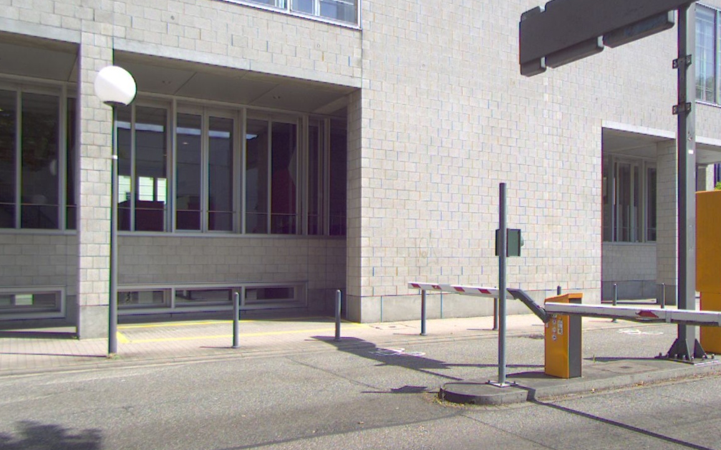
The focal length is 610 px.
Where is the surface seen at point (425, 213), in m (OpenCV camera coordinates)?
(1.46, -0.25, 13.77)

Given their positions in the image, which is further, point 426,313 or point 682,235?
point 426,313

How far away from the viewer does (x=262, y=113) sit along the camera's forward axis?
1513cm

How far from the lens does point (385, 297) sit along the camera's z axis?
13.2 metres

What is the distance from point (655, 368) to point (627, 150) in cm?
1578

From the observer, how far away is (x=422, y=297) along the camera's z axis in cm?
1371

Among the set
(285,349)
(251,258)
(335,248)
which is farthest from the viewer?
(335,248)

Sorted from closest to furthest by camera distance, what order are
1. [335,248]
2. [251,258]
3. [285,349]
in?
[285,349]
[251,258]
[335,248]

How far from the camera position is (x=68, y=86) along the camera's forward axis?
12.9m

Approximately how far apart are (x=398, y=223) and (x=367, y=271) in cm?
128

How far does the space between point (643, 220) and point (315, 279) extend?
1374cm

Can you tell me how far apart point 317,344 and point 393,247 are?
412 centimetres

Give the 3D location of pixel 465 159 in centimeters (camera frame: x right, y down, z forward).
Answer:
(246, -147, 1442)

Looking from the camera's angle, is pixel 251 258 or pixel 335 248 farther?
pixel 335 248

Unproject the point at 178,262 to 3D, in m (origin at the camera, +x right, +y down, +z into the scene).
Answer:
(-4.04, 0.81, 13.56)

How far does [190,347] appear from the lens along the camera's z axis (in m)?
9.21

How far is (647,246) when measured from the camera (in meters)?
21.9

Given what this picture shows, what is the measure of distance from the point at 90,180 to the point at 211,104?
4.73 metres

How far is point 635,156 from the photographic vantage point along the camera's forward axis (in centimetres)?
2193

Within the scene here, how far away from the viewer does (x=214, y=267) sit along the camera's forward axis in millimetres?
13975

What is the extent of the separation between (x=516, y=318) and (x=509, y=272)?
5.98 feet

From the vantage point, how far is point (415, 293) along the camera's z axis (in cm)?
1359
